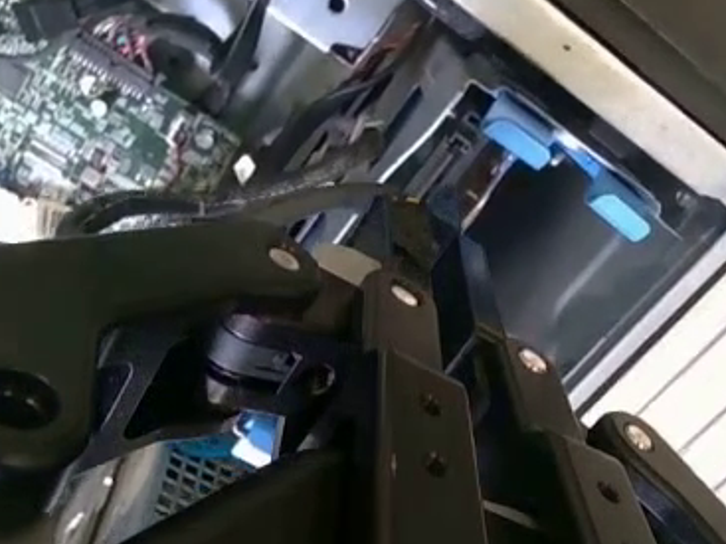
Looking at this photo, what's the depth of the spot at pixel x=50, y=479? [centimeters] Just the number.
6.7
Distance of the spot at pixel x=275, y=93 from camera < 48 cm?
yep
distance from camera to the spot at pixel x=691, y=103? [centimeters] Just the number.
15.9
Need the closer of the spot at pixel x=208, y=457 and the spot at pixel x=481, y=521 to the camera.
spot at pixel x=481, y=521
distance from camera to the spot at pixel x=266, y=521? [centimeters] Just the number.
7.5
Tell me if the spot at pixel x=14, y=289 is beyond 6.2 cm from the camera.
yep
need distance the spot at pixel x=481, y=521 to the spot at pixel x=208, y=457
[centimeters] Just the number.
21.9
